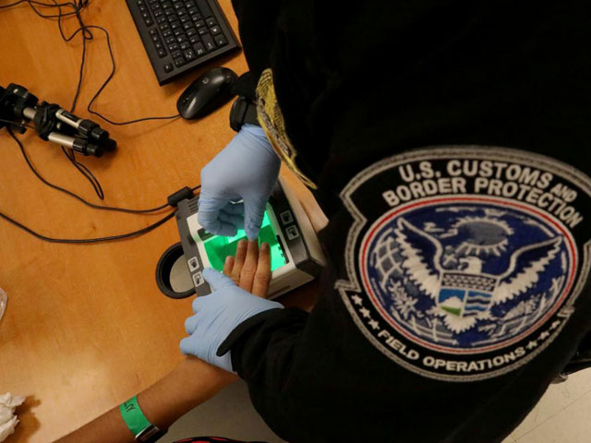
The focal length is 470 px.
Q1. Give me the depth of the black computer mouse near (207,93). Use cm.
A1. approx. 75.5 centimeters

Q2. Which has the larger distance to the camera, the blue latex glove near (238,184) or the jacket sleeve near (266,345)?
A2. the blue latex glove

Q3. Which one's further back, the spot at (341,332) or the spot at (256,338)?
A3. the spot at (256,338)

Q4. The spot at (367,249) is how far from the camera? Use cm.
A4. approx. 37.8 centimeters

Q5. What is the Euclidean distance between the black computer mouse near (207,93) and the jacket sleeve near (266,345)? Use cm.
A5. approx. 42.8 centimeters

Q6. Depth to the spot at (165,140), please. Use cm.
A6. approx. 78.4 centimeters

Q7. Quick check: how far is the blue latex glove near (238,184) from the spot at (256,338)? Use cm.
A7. approx. 24.4 centimeters

